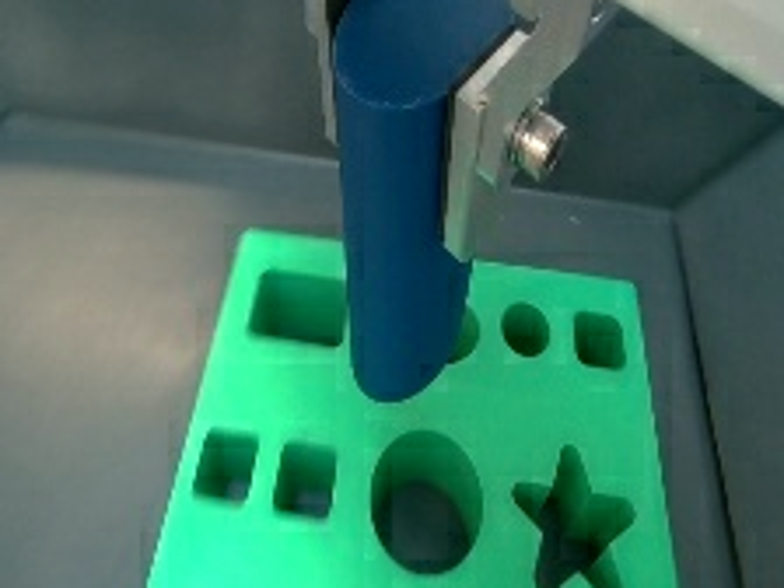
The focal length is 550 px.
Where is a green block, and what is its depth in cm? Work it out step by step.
Position in the image: (295, 572)
Edges: (176, 479), (659, 479)
Apparent size = 659 - 176 = 483 px
Physical size ≈ 23.1 cm
Depth = focal length * physical size / apparent size = 550 * 23.1 / 483 = 26.3 cm
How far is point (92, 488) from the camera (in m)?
0.307
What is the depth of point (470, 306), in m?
0.305
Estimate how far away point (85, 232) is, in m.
0.392
